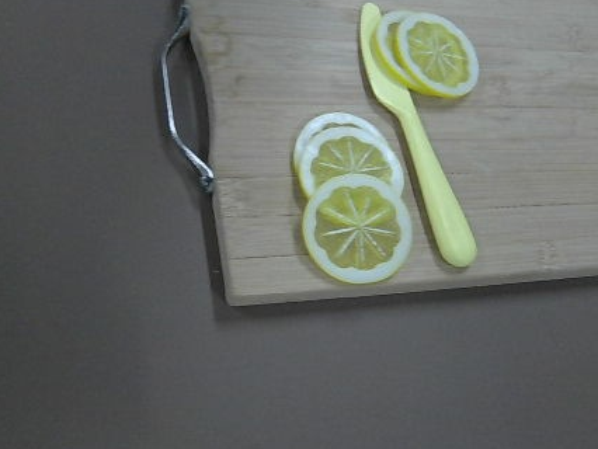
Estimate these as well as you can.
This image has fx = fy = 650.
Input: In the actual world, pixel (497, 437) is how far from pixel (150, 442)?
A: 0.105 m B: 0.179 m C: 0.062 m D: 0.306 m
Output: B
Input: Has pixel (553, 264) got more than 0.6 m of space between it and the camera?
A: No B: Yes
Output: A
Input: What depth does the camera see pixel (295, 184) at?
A: 0.349 m B: 0.190 m
Output: A
